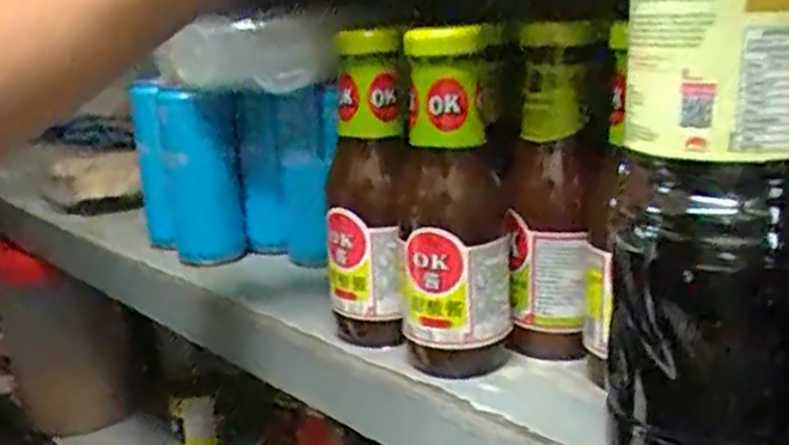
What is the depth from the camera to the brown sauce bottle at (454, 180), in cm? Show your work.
Edges: (445, 26), (458, 378)
True size parallel to the image plane ≈ 18.8 cm
Size in pixels = √((458 - 445)² + (378 - 26)²) = 352 px
Focal length ≈ 790 px
Depth = focal length × true size / size in pixels = 790 × 18.8 / 352 = 42.2 cm
